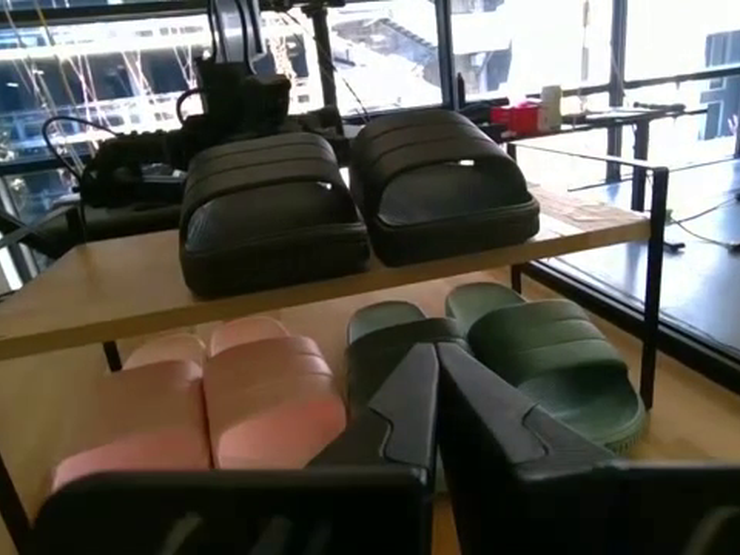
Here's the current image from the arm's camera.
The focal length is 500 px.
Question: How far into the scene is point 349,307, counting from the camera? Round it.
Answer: 59 centimetres.

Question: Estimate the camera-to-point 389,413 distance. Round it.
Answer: 7 centimetres.

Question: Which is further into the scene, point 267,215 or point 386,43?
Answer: Point 386,43.

